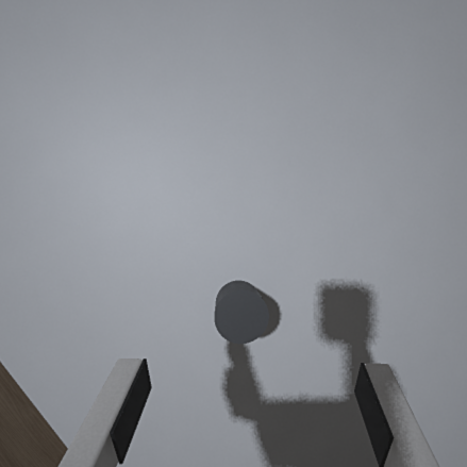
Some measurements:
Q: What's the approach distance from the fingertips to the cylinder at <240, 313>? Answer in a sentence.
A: The approach depth from the fingertips to the cylinder at <240, 313> is about 75 mm.
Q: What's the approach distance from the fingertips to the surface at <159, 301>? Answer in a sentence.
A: The approach depth from the fingertips to the surface at <159, 301> is about 109 mm.
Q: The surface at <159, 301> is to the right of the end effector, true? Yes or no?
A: no
